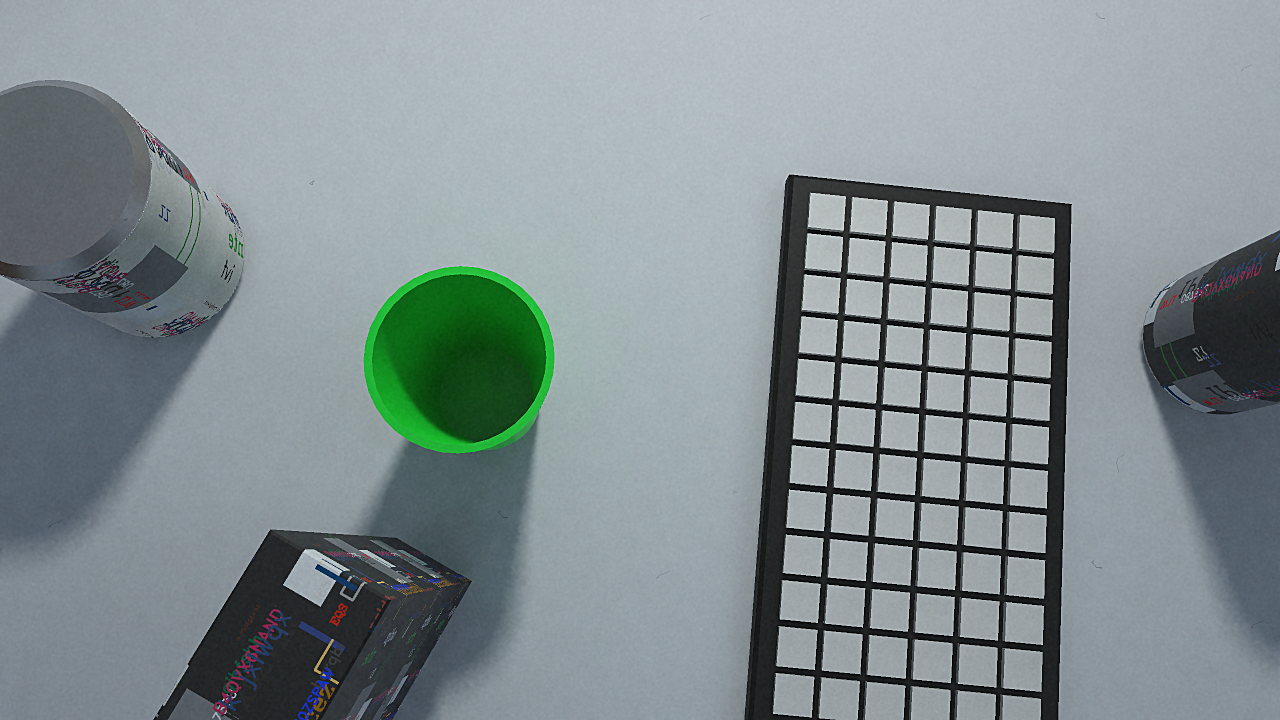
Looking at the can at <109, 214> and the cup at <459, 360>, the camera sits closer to the can.
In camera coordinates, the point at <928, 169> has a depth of 50 cm.
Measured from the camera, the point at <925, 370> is 47 cm away.
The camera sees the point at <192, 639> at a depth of 45 cm.
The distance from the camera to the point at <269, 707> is 28 cm.
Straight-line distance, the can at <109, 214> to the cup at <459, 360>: 15 cm.
